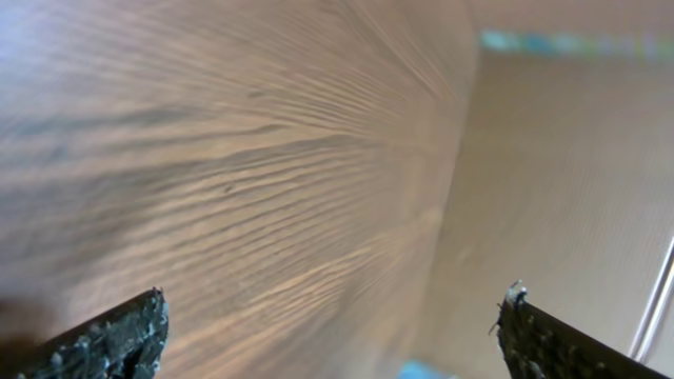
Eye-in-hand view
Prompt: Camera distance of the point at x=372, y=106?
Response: 32.7 cm.

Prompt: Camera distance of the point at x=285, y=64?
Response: 20.7 cm.

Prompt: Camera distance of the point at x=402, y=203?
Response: 49.7 cm.

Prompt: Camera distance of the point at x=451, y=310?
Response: 86.0 cm.

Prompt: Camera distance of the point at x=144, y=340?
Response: 8.4 cm.

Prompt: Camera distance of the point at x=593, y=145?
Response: 70.1 cm.

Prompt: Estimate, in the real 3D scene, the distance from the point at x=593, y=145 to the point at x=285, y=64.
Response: 74.6 cm.

